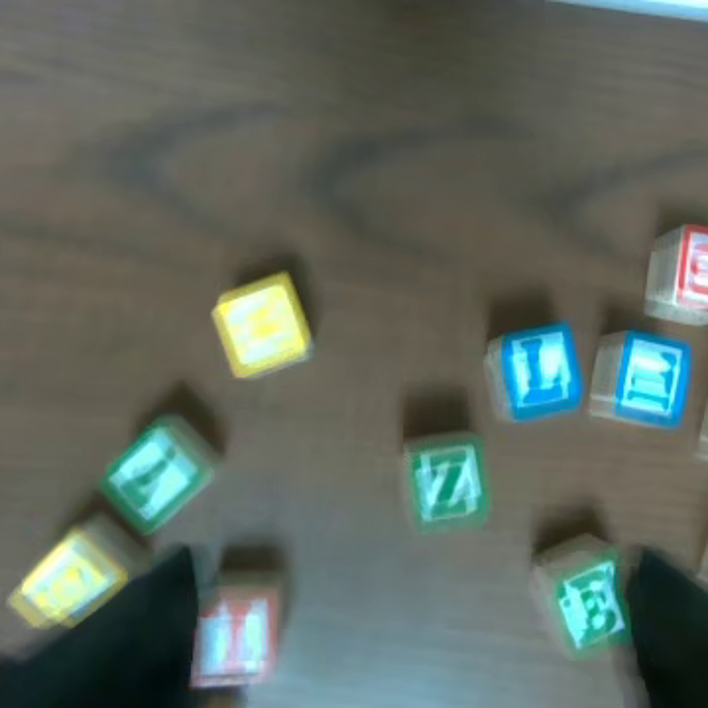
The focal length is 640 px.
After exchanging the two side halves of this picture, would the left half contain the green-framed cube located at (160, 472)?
No

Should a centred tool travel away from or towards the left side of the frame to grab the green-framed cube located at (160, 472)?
Towards

